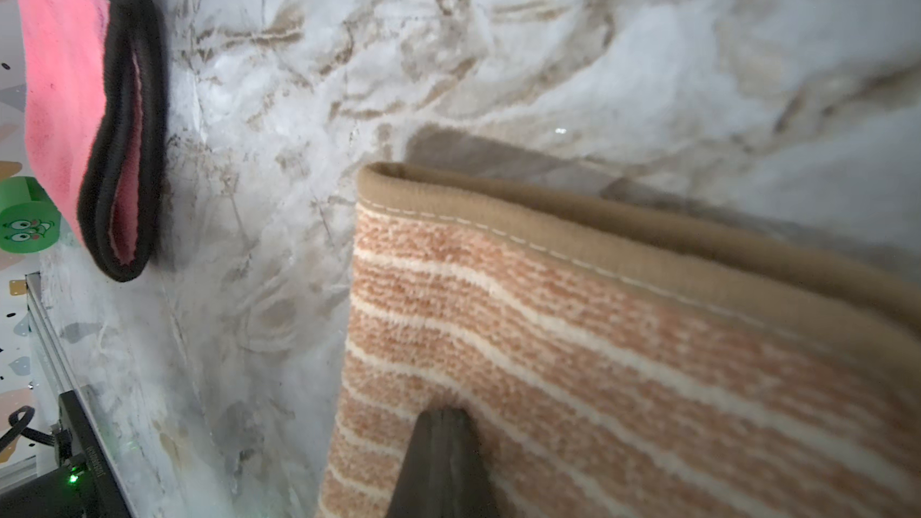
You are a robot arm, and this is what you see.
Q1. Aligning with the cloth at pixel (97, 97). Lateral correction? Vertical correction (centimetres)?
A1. Jog 18.0 centimetres to the left and 5.8 centimetres up.

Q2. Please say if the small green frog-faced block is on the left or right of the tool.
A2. Pretty sure it's left.

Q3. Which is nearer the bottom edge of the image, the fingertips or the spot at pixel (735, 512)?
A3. The spot at pixel (735, 512) is closer to the bottom edge than the fingertips.

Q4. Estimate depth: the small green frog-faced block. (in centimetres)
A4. It's about 31.9 centimetres away.

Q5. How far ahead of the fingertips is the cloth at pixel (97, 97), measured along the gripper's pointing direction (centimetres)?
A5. 12.9 centimetres or so.

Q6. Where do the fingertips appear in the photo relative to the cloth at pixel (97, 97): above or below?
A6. The fingertips appear below the cloth at pixel (97, 97) in the photo.

